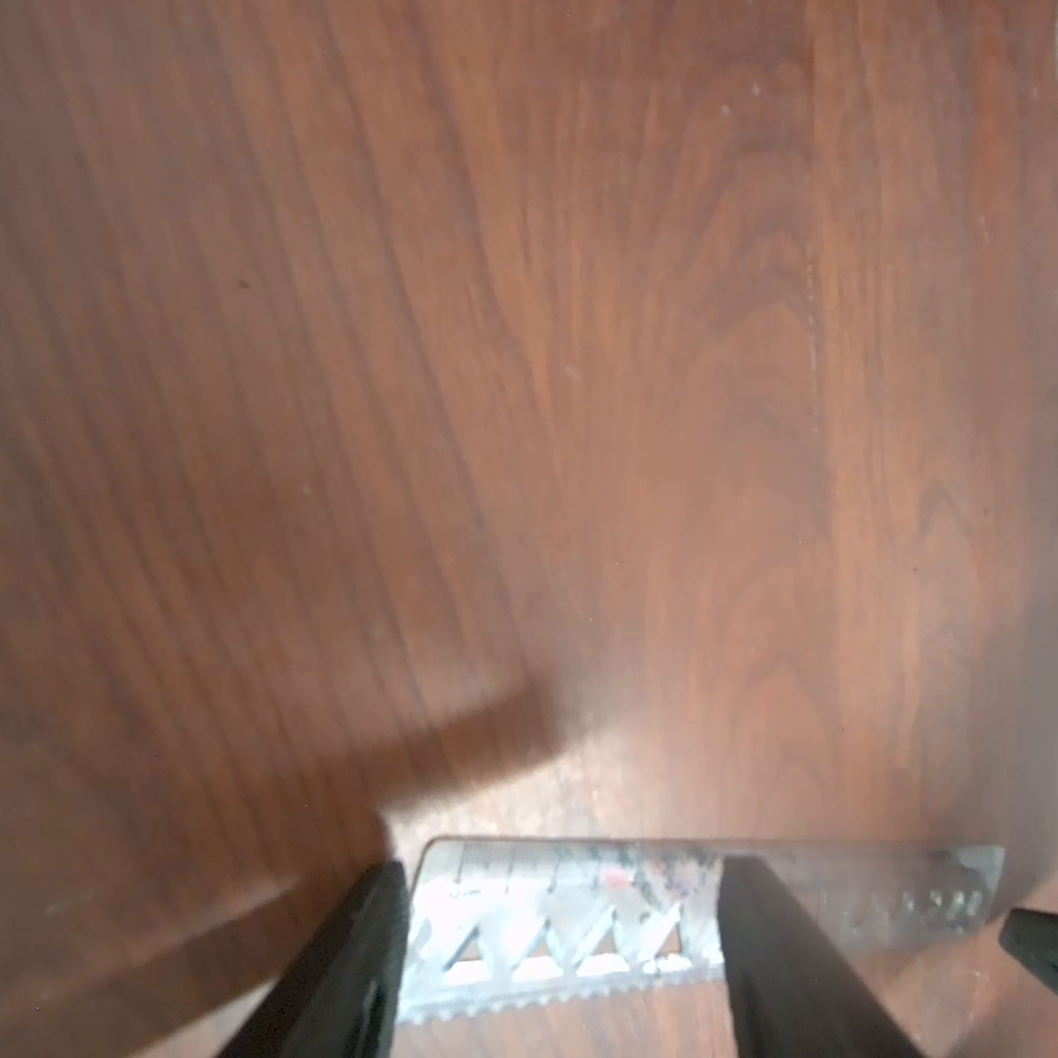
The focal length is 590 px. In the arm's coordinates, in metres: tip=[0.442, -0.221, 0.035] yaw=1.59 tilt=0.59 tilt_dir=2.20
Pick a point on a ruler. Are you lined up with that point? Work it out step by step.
Ruler: pixel (538, 920)
Going straight down, the gripper lands at: (527, 812)
Offset right in the image ≈ 0.001 m
Offset up in the image ≈ -0.021 m
Image right, in the arm's axes = (cos(yaw), sin(yaw)) = (cos(1.59), sin(1.59)) = (-0.019, 1.000)
Image up, in the arm's axes = (-sin(yaw), cos(yaw)) = (-1.000, -0.019)
Move = offset right · image right + offset up · image up = 0.001 · (-0.019, 1.000) + (-0.021) · (-1.000, -0.019) = (0.021, 0.001) m
Goal = tip + move = (0.442, -0.221) + (0.021, 0.001) = (0.463, -0.220) m
Distance to move = √(0.021² + 0.001²) = 0.021 m
Lined up (within 0.02 m)? 0.021 ≥ 0.02, so no
